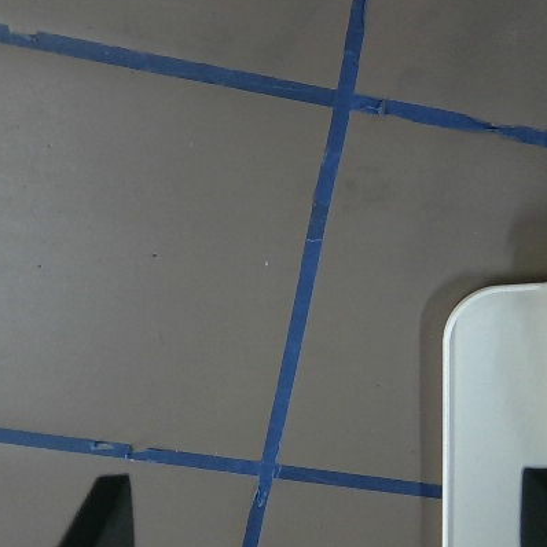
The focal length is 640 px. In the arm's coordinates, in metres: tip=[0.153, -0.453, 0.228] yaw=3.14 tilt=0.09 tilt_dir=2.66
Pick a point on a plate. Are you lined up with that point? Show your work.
Plate: pixel (514, 347)
Going straight down, the gripper lands at: (266, 292)
Gap right in the image ≈ 0.156 m
Gap up in the image ≈ -0.041 m
Image right, in the arm's axes = (cos(yaw), sin(yaw)) = (cos(3.14), sin(3.14)) = (-1.000, 0.002)
Image up, in the arm's axes = (-sin(yaw), cos(yaw)) = (-0.002, -1.000)
Move = gap right × image right + gap up × image up = 0.156 × (-1.000, 0.002) + (-0.041) × (-0.002, -1.000) = (-0.156, 0.041) m
New position = tip + move = (0.153, -0.453) + (-0.156, 0.041) = (-0.003, -0.412) m
Distance to move = √((-0.156)² + 0.041²) = 0.161 m
Lined up (within 0.02 m)? 0.161 ≥ 0.02, so no
